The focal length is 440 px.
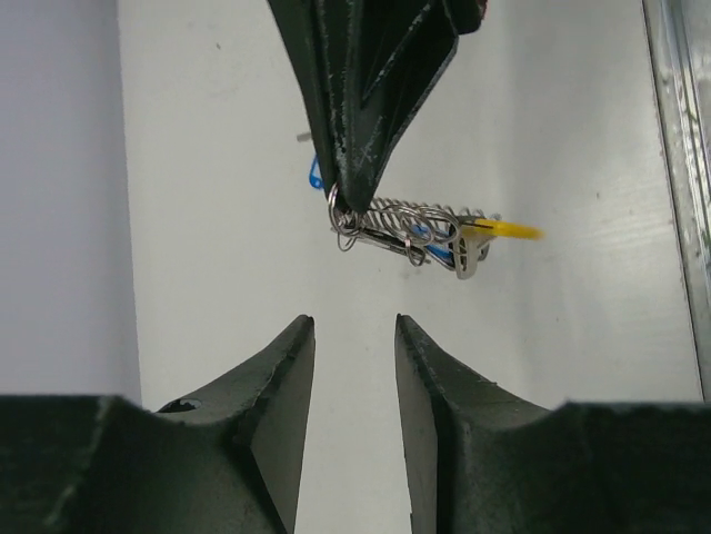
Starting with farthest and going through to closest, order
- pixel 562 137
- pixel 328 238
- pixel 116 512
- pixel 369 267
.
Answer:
pixel 328 238 > pixel 369 267 > pixel 562 137 > pixel 116 512

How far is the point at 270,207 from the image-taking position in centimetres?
50.0

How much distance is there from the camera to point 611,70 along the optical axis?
0.966ft

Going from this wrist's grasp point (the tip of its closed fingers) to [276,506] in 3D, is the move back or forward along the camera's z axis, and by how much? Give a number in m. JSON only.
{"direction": "back", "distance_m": 0.068}

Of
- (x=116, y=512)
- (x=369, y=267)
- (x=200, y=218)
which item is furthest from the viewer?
(x=200, y=218)

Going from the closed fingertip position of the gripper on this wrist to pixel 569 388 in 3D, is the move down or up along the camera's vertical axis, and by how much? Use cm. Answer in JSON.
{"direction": "down", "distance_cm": 6.7}

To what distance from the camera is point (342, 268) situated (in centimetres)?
43.7

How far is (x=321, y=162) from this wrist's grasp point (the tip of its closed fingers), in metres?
0.058

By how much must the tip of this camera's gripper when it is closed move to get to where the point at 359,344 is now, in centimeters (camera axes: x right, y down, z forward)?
(0.3, 5.3, 27.6)

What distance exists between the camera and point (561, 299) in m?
0.315

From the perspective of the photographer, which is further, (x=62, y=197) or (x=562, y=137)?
(x=62, y=197)

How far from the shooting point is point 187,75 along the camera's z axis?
1.970ft

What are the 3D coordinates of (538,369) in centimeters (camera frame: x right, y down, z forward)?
(13.7, 7.4, 32.5)

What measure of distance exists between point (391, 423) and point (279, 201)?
0.264 metres

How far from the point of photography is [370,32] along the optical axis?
145 mm

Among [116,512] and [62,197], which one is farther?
[62,197]

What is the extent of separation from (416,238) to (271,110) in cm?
38.5

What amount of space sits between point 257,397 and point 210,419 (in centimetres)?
1.8

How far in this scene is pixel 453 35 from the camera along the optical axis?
0.165 m

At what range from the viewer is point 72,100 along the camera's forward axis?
675 millimetres

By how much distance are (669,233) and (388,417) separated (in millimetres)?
268

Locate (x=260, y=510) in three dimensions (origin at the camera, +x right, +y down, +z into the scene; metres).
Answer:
(-0.016, 0.039, 0.072)

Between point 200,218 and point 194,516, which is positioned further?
point 200,218

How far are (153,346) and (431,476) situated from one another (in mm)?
669

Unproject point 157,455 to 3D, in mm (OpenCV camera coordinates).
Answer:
(-19, 18, 41)

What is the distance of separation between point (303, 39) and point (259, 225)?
387mm

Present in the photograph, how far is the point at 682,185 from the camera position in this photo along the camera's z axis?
0.896 ft
